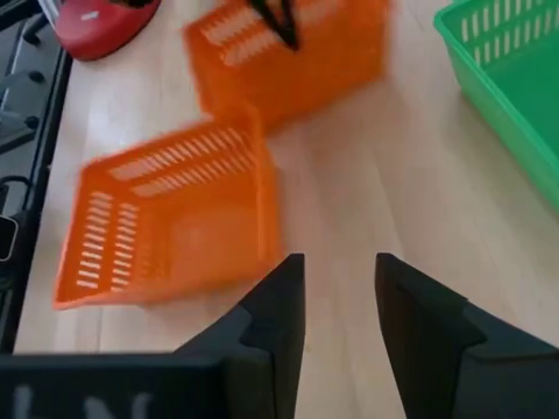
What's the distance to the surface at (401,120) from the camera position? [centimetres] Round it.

26 cm

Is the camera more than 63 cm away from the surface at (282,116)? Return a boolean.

False

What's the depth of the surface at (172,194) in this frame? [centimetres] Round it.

31 cm

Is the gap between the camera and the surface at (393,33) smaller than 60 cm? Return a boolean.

True

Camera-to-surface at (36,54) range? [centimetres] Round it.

55 cm

